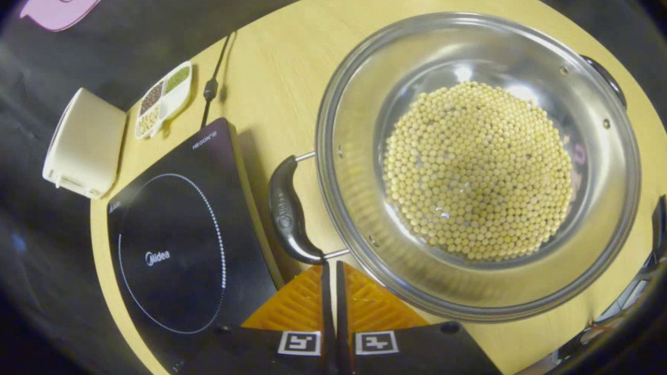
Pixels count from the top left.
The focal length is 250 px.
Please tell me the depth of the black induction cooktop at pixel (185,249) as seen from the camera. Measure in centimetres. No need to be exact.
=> 20
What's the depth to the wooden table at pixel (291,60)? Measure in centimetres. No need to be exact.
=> 30
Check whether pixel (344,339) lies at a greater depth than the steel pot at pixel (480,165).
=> No.
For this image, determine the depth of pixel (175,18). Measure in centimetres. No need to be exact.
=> 28
